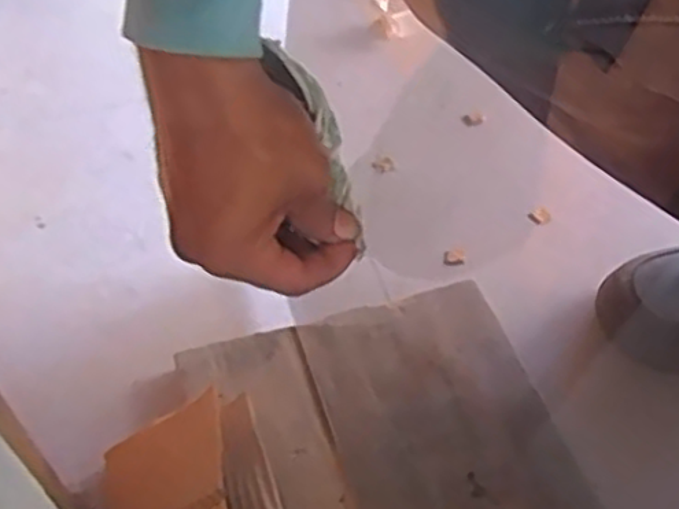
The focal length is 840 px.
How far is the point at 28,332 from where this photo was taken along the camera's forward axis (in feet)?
2.191

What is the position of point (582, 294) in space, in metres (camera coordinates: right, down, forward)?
(0.189, 0.030, 0.634)

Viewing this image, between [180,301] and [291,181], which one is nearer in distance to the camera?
[291,181]

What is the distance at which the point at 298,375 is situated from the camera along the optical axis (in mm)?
591

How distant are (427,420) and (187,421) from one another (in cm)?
14.8

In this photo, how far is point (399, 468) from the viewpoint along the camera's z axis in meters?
0.527

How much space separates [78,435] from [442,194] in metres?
0.349

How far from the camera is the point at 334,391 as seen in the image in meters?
0.562

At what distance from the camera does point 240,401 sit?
55.9cm

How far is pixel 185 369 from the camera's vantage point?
60.8 cm

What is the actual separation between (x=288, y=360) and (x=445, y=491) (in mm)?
150

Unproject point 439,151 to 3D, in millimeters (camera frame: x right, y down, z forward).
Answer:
(94, -95, 783)

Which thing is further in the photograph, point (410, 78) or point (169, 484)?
point (410, 78)

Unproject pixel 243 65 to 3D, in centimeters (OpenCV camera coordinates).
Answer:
(-3.8, -7.9, 37.8)

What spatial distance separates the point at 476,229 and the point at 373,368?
0.190m

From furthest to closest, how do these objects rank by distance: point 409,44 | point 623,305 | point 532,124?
1. point 409,44
2. point 532,124
3. point 623,305

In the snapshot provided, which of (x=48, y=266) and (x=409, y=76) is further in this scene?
(x=409, y=76)

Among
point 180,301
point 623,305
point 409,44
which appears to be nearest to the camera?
point 623,305

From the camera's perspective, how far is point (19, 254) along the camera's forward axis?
724mm

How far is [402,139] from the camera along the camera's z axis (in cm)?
79.2

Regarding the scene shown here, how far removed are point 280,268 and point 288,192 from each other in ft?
0.139

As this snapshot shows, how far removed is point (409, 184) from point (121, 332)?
0.270 m

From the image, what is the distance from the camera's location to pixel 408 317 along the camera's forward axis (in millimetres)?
621
